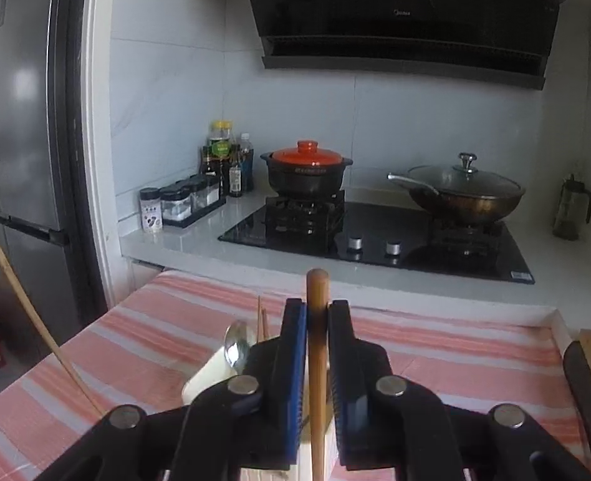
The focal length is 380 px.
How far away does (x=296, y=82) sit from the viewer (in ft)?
3.950

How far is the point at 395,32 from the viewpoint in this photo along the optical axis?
923mm

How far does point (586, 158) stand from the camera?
908 millimetres

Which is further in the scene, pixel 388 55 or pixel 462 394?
pixel 388 55

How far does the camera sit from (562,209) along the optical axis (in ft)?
3.144

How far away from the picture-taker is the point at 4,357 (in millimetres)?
1432

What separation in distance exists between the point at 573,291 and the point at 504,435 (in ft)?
2.710

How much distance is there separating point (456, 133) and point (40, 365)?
48.40 inches

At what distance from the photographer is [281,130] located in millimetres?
1277

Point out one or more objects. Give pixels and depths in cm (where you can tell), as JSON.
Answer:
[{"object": "holder", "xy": [212, 378]}, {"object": "striped desk", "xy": [477, 375], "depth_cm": 54.9}]

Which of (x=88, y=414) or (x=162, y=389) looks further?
(x=162, y=389)

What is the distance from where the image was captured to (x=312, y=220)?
1.002 meters

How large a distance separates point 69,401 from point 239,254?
493 mm

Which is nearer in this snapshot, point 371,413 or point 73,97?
point 371,413

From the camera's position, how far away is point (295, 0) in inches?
36.37

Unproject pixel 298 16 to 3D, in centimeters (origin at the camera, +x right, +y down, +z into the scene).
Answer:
(0.2, -63.7, 96.3)

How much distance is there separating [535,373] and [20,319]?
1679mm

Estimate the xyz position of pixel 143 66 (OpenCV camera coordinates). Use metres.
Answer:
(-0.407, -0.446, 0.874)
